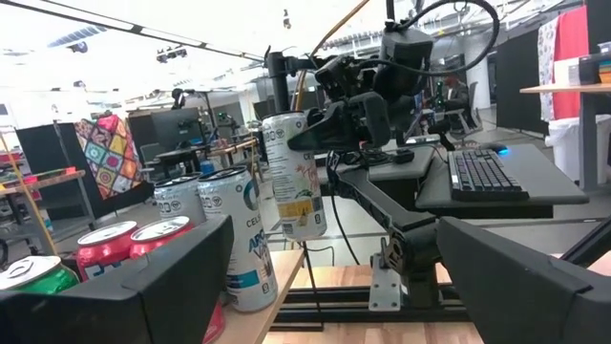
Placing cropped thumbnails of the silver can seen at (x=177, y=197) and the tall can seen at (x=298, y=195) side by side in their original left-to-right order, which would be at the right end, the tall can seen at (x=298, y=195) or the silver can seen at (x=177, y=197)? Answer: The tall can.
A puck slides from the silver can seen at (x=177, y=197) horizontally toward the right border of the image. Will it go over the image's central vertical line? Answer: Yes.
